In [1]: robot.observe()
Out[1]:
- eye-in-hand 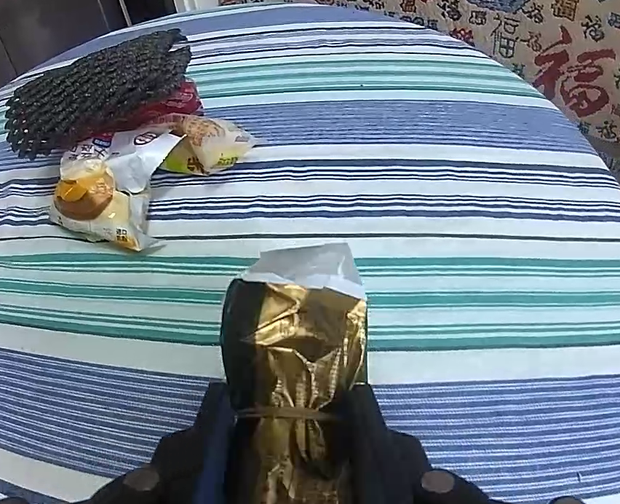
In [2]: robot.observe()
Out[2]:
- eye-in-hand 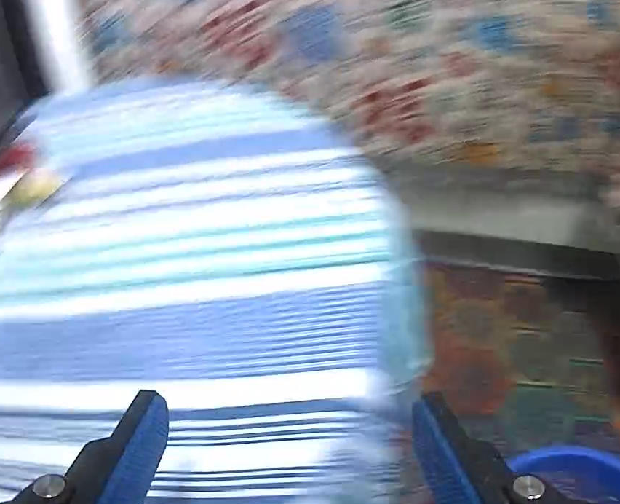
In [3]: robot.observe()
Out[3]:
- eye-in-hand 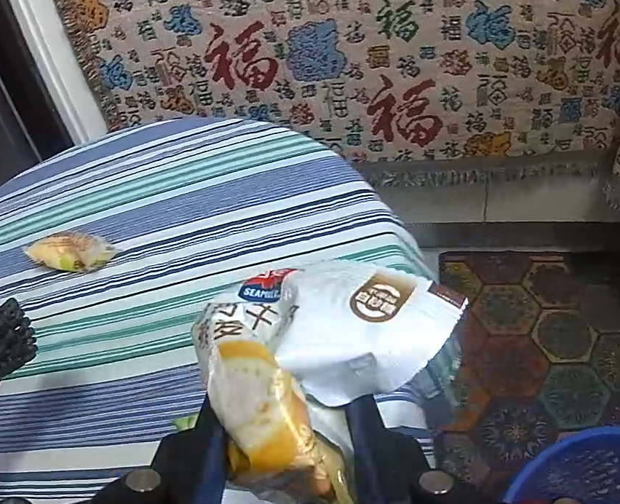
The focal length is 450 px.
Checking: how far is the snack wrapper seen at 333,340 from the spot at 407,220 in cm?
76.0 cm.
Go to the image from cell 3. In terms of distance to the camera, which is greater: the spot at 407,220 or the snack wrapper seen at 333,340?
The spot at 407,220.
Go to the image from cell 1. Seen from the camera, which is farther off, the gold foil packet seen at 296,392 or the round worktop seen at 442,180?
The round worktop.
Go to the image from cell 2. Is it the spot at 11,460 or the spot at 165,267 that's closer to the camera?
The spot at 11,460.
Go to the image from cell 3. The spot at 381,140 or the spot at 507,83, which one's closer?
The spot at 507,83.
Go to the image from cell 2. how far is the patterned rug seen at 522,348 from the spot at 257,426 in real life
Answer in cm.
67.4 cm.
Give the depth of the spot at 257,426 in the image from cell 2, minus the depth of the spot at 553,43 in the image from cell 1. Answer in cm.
-30.3 cm.
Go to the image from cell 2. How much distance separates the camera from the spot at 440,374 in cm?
69.1 cm.
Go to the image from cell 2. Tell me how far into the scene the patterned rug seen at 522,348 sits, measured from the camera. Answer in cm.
71.3 cm.
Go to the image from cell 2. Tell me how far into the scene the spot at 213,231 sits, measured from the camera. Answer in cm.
27.7 cm.
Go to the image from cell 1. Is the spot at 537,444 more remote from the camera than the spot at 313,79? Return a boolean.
False
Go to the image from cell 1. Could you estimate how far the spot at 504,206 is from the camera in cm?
22.3 cm.
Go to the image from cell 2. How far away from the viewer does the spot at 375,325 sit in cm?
21.9 cm.
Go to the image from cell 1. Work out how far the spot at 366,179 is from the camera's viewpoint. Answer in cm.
24.2 cm.
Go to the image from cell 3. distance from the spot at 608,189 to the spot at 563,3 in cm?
29.9 cm.
